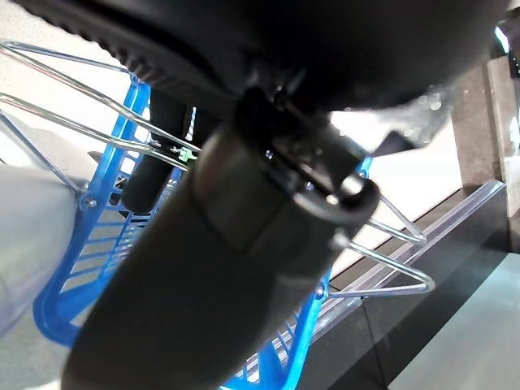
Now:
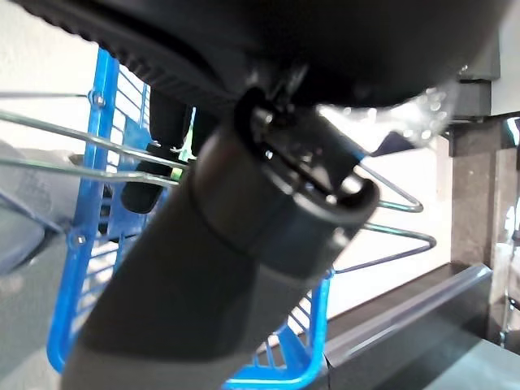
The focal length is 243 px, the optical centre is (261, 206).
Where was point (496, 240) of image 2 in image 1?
[503, 153]
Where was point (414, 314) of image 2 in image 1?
[434, 239]
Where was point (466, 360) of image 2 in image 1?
[495, 275]
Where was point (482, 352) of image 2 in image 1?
[510, 265]
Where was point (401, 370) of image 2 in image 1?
[431, 293]
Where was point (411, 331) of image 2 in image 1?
[433, 256]
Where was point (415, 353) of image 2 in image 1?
[442, 276]
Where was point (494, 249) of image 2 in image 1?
[503, 162]
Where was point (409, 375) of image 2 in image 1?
[440, 297]
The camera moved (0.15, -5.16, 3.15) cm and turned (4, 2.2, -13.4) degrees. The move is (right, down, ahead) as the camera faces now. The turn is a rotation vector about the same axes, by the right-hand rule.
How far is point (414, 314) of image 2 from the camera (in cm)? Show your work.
Match in image 1: (434, 239)
Lens distortion: small
Corrected for the turn = (434, 239) rotated by (-4, -2.2, 13.4) degrees = (409, 293)
Shift in y = 293 - 314 = -21 px
Pixels from centre = 293 - 206 = 87 px
Depth = (focal length × move down - pixels from centre × move ahead) / shift = (243 × (-5.16) - 87 × 3.15) / (-21) = (-1253.88 - 274.05) / (-21) = -1527.93 / (-21) = 72.8 cm
